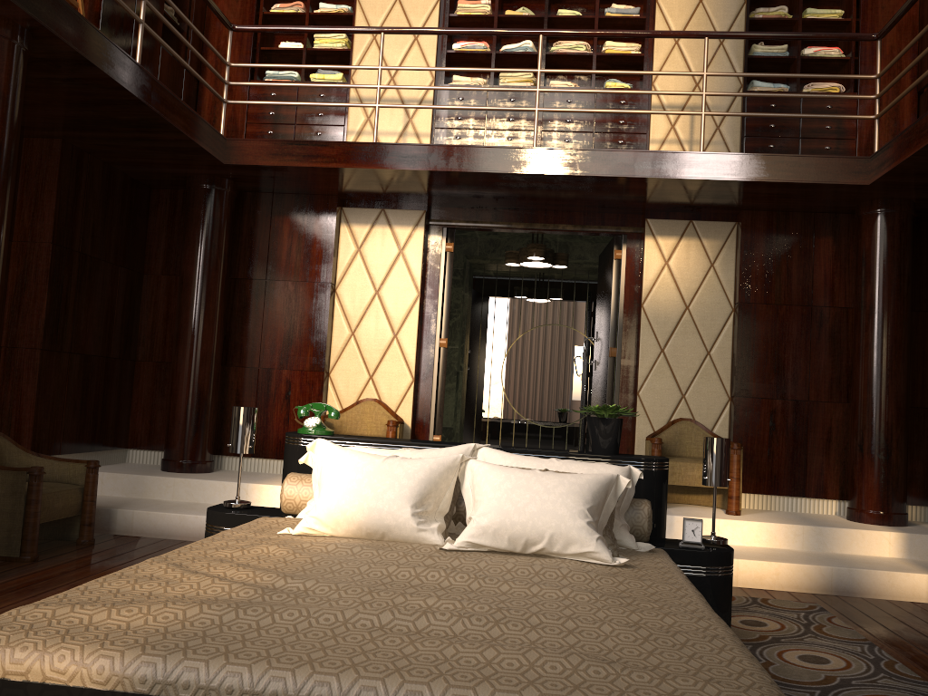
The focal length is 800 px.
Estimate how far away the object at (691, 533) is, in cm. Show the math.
Opposite edges: (691, 517), (691, 548)
Real size: about 11.1 cm
Apparent size = 548 - 517 = 31 px
Distance from the camera = focal length * real size / apparent size = 800 * 11.1 / 31 = 286.5 cm
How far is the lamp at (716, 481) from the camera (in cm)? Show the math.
Opposite edges: (717, 436), (712, 540)
Real size: about 38.7 cm
Apparent size = sqrt((717 - 712)^2 + (540 - 436)^2) = 104 px
Distance from the camera = focal length * real size / apparent size = 800 * 38.7 / 104 = 297.7 cm
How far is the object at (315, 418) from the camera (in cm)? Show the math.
Opposite edges: (294, 415), (340, 415)
Real size: about 19.3 cm
Apparent size = 340 - 294 = 46 px
Distance from the camera = focal length * real size / apparent size = 800 * 19.3 / 46 = 335.7 cm
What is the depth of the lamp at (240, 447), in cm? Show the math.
Opposite edges: (244, 407), (237, 508)
Real size: about 39.9 cm
Apparent size = sqrt((244 - 237)^2 + (508 - 407)^2) = 101 px
Distance from the camera = focal length * real size / apparent size = 800 * 39.9 / 101 = 316.0 cm
